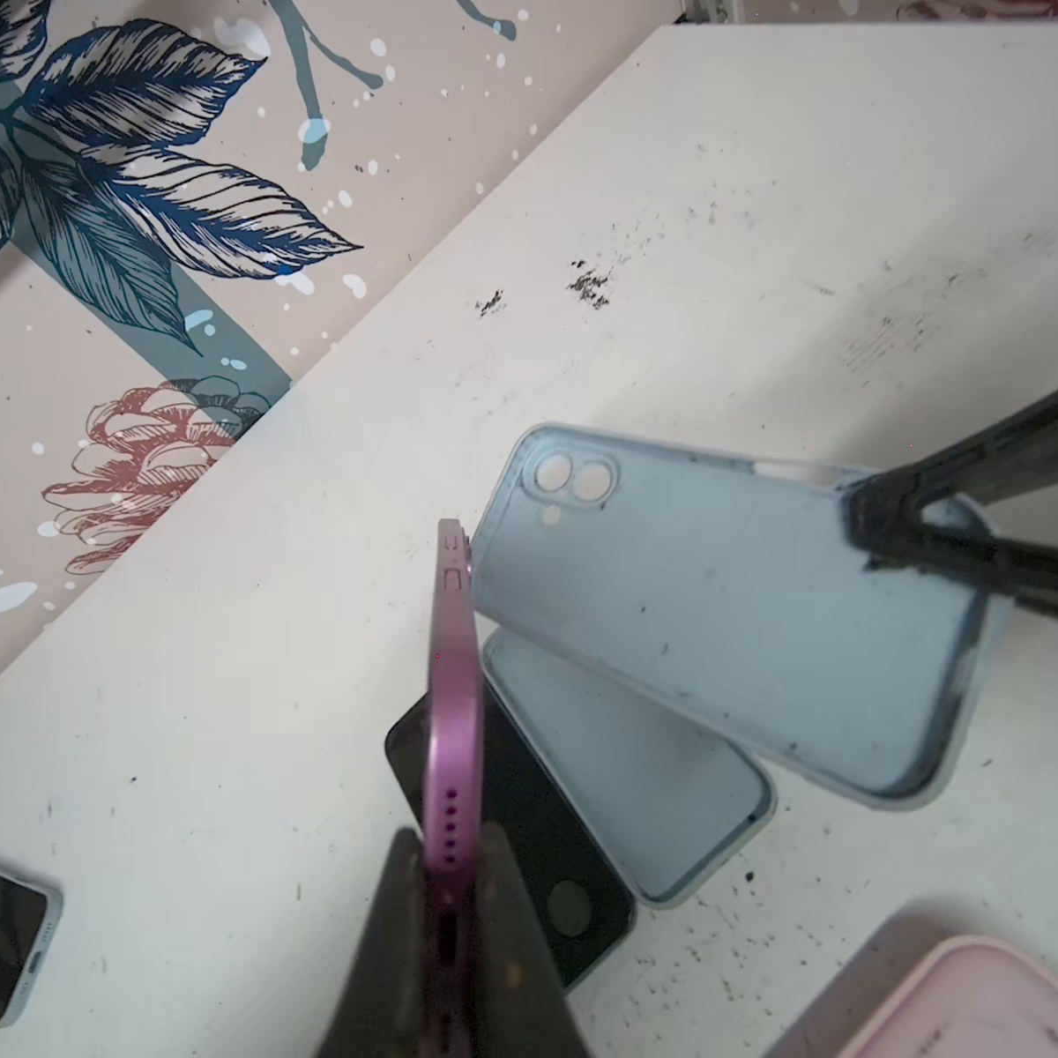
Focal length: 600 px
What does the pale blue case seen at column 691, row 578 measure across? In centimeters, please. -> Best guess: 7.9 centimeters.
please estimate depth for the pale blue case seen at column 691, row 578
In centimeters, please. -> Maybe 17.8 centimeters.
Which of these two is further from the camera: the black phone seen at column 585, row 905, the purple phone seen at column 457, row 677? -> I'd go with the black phone.
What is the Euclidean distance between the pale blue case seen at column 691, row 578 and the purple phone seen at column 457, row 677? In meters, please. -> About 0.118 meters, straight-line.
